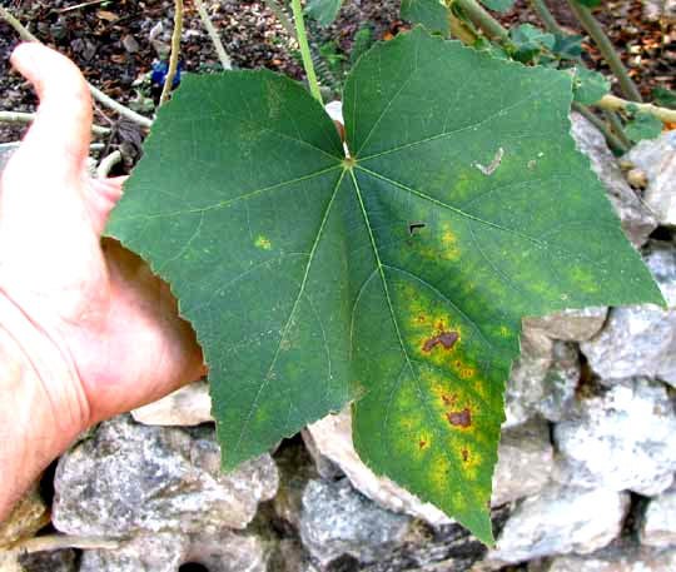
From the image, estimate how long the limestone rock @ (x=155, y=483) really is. About 14.5 centimeters.
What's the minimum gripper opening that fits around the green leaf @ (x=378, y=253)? 25.0 centimeters wide.
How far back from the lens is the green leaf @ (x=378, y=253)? About 52.5 centimeters from the camera.
